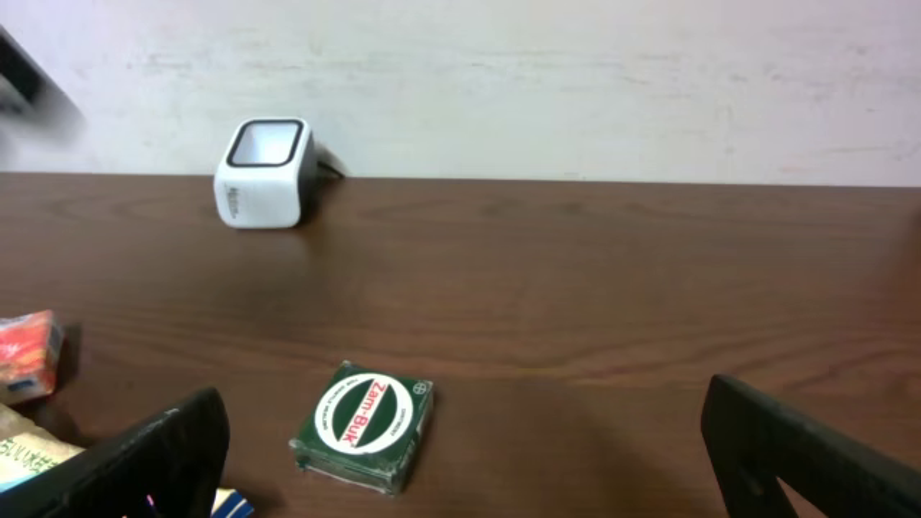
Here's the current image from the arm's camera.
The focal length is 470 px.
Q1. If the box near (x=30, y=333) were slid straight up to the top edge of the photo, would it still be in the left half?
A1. Yes.

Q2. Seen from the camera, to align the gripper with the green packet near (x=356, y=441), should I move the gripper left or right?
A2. Left.

